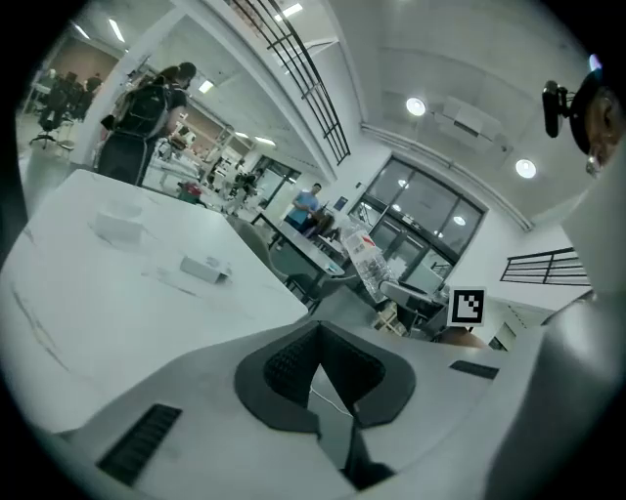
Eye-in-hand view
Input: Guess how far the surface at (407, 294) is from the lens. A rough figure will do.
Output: 24 cm.
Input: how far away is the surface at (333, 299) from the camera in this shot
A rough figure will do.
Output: 277 cm.
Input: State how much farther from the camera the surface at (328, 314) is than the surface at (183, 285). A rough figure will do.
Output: 188 cm.
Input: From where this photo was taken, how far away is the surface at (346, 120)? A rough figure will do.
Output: 351 cm.
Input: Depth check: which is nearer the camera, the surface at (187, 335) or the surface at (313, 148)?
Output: The surface at (187, 335).
